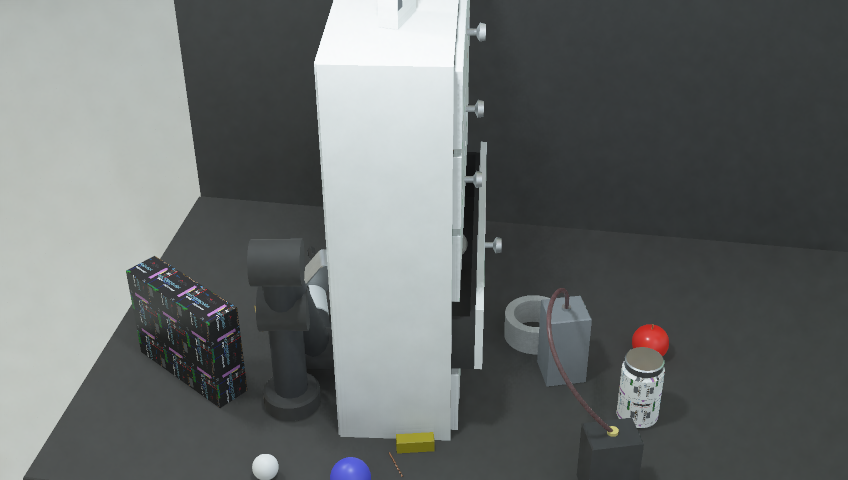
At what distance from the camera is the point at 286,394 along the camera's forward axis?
182.0 cm

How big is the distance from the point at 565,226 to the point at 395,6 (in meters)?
0.933

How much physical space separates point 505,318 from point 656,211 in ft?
1.576

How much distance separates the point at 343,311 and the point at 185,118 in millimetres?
2501

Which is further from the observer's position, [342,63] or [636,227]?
[636,227]

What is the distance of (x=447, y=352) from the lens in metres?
1.691

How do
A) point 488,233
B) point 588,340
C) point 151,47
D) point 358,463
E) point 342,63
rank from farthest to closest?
point 151,47 → point 488,233 → point 588,340 → point 358,463 → point 342,63

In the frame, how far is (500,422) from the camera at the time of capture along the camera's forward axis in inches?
71.87

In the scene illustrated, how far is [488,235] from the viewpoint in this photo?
2.271 m

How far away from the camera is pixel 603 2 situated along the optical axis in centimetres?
205.2

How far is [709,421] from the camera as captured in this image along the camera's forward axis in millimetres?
1824

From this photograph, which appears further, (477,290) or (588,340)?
(588,340)

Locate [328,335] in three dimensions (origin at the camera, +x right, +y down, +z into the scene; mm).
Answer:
(-158, 158, 1869)

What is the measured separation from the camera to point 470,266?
1944 mm

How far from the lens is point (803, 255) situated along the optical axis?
220.7 centimetres

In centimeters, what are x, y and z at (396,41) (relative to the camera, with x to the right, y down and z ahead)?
(-3.6, -26.2, 149.4)

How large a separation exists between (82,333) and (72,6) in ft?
7.541
